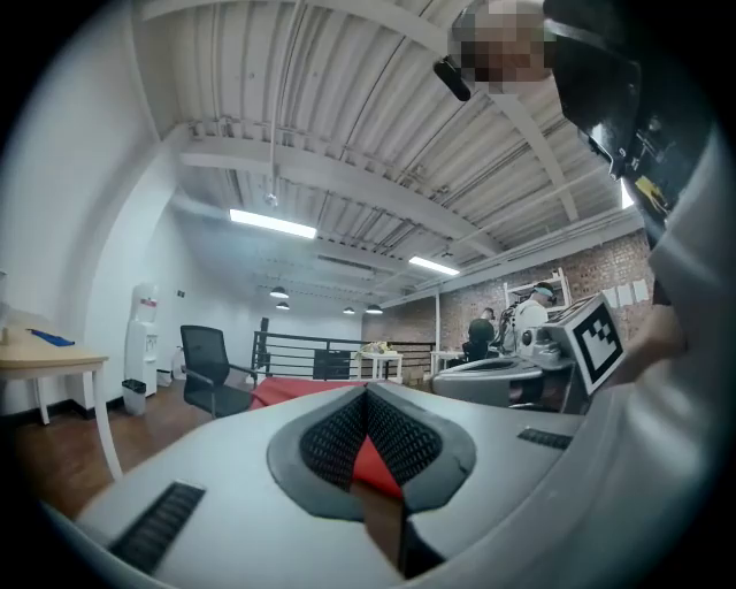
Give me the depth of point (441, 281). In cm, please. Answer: ~443.7 cm
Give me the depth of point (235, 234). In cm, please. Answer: ~285.9 cm
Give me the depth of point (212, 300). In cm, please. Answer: ~319.7 cm
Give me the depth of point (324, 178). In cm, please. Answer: ~166.5 cm
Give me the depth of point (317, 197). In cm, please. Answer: ~233.0 cm
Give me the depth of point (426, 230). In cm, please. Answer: ~293.1 cm
